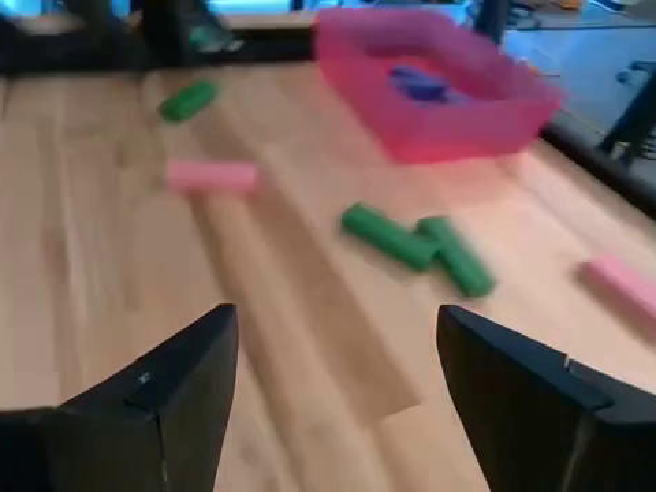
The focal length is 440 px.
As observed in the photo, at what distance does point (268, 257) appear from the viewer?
0.320m

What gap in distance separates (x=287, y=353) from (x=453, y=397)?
0.178 metres

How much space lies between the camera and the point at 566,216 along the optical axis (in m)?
0.419

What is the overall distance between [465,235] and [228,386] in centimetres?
31.4

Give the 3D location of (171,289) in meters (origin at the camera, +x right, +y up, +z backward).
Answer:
(-0.102, -0.028, -0.285)

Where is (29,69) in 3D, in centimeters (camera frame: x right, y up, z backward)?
(-30.9, 18.3, -44.2)

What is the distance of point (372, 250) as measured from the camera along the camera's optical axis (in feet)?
1.128

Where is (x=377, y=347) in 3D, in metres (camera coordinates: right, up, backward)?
(0.031, -0.064, -0.281)

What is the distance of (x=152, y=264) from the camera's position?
29.7cm

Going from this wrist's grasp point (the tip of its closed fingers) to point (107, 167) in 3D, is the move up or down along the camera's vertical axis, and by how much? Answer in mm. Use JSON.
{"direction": "up", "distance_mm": 84}

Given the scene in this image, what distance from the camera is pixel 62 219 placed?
0.312 metres

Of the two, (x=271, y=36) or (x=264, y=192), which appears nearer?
(x=264, y=192)

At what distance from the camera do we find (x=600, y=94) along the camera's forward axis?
2935 millimetres

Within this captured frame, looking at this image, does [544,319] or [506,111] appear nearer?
[544,319]

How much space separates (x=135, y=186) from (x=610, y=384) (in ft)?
1.149

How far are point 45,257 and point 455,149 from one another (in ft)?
1.199

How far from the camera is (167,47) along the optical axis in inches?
19.52

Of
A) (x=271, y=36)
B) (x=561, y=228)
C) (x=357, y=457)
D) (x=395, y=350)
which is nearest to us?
(x=357, y=457)

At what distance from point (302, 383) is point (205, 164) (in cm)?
19.9

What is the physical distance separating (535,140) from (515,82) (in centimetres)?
6.8

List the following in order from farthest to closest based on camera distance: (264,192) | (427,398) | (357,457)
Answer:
(264,192), (427,398), (357,457)

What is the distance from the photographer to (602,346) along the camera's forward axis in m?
0.314

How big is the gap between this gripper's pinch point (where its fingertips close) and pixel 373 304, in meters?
0.199

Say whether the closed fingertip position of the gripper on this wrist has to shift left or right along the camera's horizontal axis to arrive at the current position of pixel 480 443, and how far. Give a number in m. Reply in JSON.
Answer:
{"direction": "right", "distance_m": 0.025}

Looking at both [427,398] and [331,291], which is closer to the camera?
[427,398]

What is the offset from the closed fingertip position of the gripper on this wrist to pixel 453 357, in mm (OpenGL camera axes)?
(22, -6, 10)

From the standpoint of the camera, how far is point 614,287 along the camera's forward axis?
1.135ft
